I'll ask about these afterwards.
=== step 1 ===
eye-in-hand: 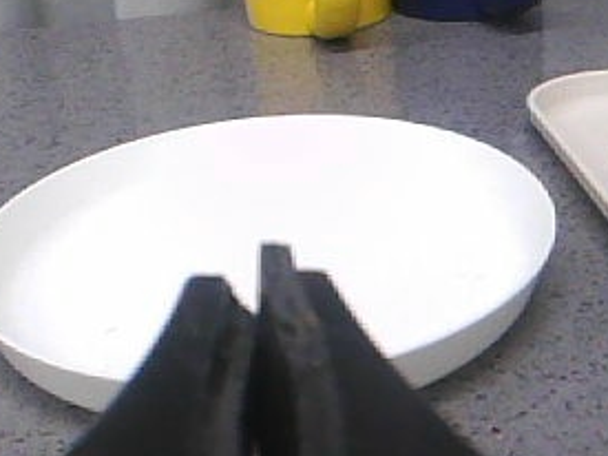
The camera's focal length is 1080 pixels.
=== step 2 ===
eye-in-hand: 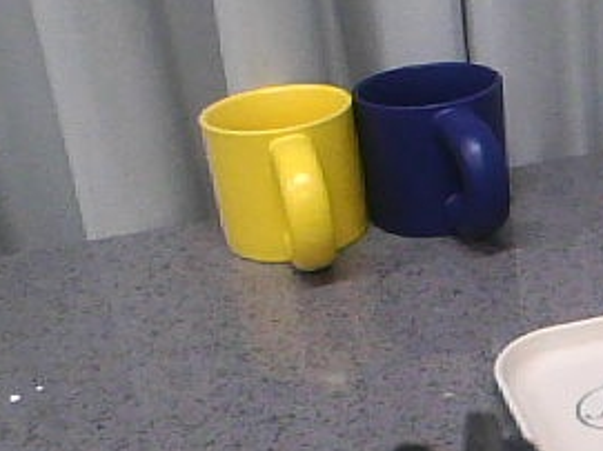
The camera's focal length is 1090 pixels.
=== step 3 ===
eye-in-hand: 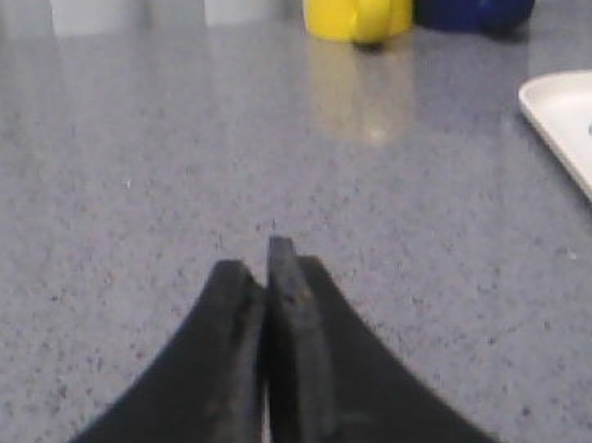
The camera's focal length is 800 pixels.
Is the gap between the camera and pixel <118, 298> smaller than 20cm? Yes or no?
No.

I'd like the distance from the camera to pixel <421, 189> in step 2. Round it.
Looks like 62cm.

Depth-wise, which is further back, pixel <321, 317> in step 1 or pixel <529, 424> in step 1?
Pixel <529, 424> in step 1 is the farther one.

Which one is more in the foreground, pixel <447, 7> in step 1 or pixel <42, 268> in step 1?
Pixel <42, 268> in step 1 is closest.

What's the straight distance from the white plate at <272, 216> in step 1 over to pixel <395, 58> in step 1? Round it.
I'd say 19cm.

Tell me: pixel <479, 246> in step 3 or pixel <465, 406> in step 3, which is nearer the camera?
Pixel <465, 406> in step 3 is the nearer one.

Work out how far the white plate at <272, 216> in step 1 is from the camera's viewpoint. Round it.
40cm, roughly.

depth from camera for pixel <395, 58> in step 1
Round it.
Around 56cm.

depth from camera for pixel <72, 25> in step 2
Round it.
Estimated at 67cm.

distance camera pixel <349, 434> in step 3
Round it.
The depth is 7cm.

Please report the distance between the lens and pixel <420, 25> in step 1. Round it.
61cm.

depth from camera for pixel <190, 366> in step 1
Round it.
10cm.

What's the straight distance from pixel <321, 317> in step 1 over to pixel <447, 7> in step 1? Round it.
That's roughly 52cm.

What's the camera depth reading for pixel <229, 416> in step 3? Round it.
I'd estimate 8cm.

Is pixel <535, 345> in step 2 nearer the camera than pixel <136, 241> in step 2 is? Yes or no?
Yes.

